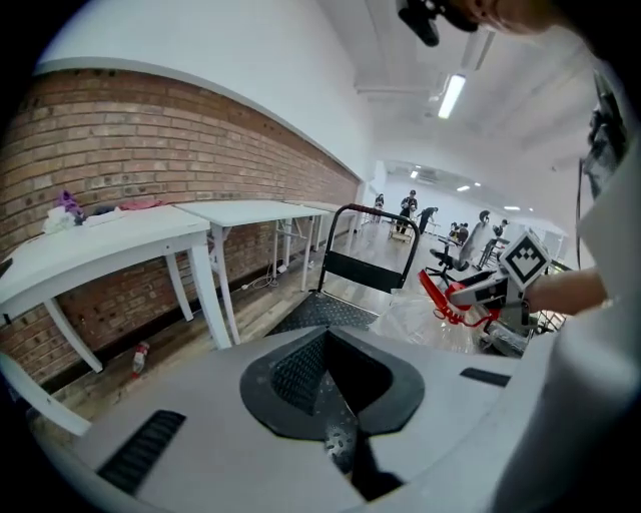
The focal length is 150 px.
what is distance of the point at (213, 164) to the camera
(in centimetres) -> 73.5 centimetres
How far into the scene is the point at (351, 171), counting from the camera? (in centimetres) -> 265.7 centimetres
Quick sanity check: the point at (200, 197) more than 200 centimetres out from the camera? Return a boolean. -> False
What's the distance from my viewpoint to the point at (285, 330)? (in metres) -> 0.752 metres
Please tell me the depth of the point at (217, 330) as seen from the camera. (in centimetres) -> 48.4 centimetres
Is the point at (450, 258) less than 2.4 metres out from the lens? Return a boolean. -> True
